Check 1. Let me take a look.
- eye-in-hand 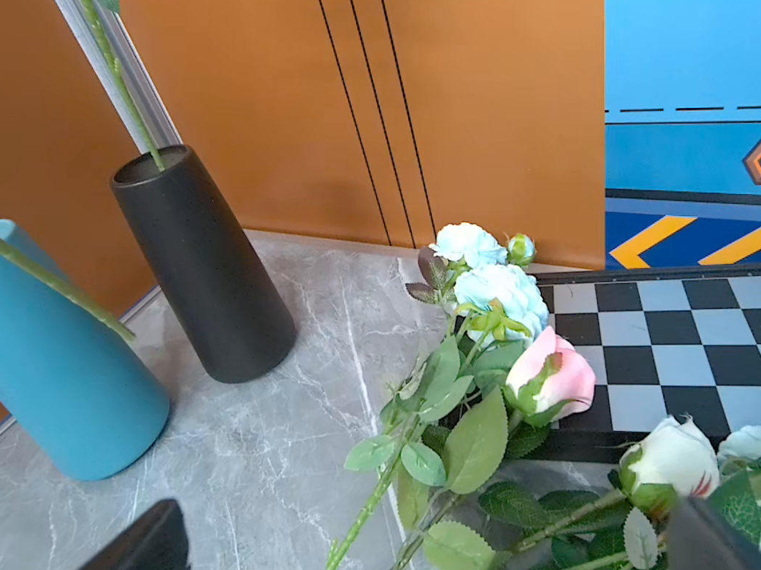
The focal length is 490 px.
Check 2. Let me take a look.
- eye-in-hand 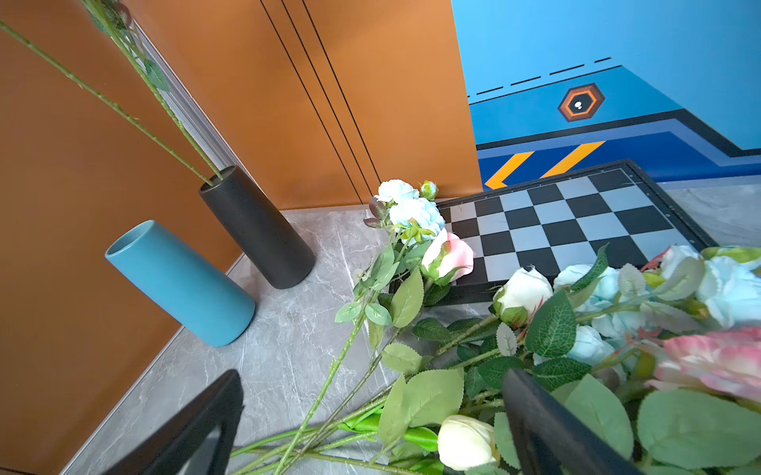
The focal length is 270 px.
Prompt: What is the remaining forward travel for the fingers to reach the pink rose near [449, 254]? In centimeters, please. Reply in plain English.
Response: Around 19.5 cm forward.

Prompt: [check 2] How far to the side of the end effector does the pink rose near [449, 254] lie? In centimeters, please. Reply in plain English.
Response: 8.4 cm to the right or so.

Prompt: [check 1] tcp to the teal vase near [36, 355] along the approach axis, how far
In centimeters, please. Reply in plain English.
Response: Approximately 23.0 cm.

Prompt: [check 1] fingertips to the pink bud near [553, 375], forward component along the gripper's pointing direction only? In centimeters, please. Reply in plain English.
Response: Around 19.3 cm to go.

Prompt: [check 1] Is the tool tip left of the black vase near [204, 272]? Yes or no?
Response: no

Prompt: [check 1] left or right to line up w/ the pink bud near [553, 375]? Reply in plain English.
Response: Going by the photo, right.

